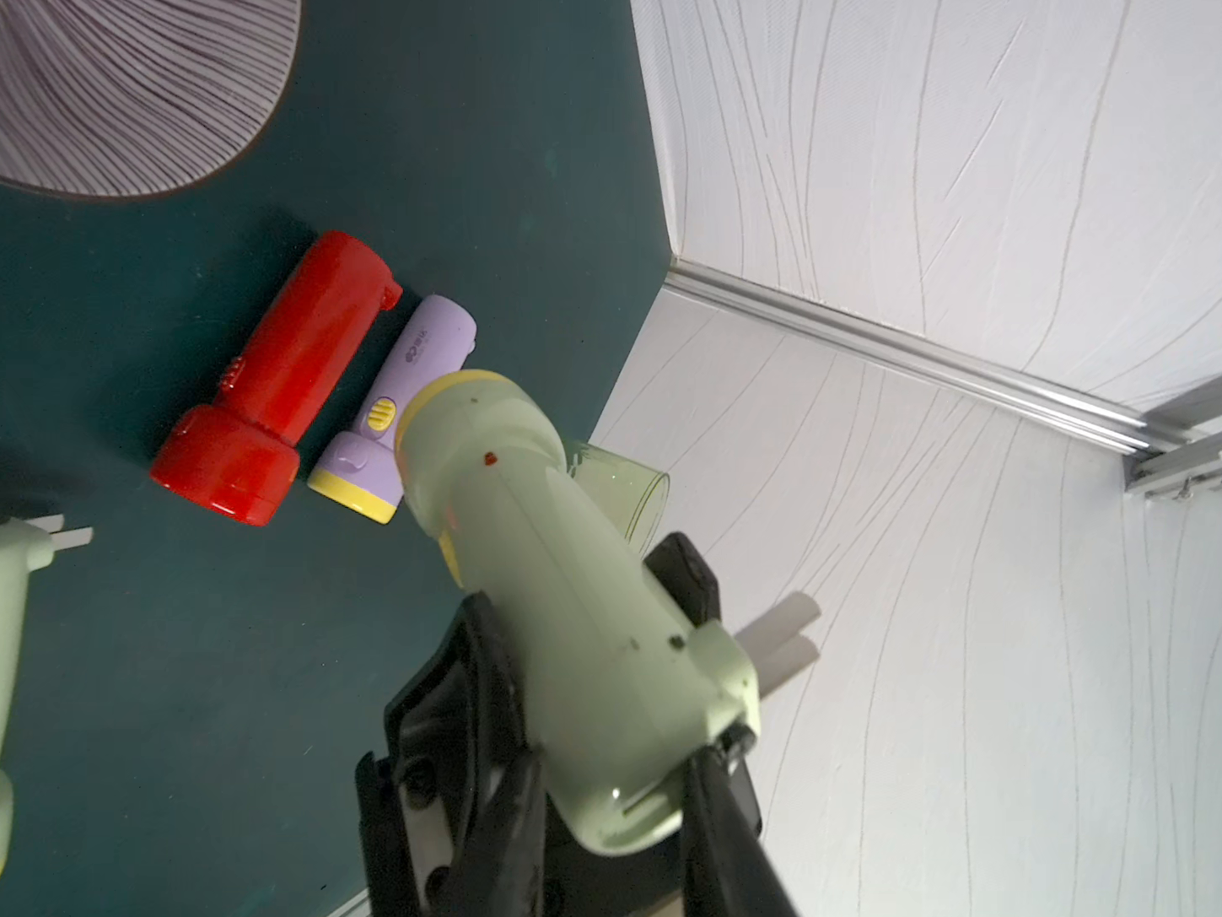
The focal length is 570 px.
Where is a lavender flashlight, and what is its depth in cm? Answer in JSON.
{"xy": [353, 477], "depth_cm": 28.4}
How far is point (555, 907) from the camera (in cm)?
13.7
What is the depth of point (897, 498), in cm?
64.3
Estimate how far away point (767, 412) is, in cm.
69.4
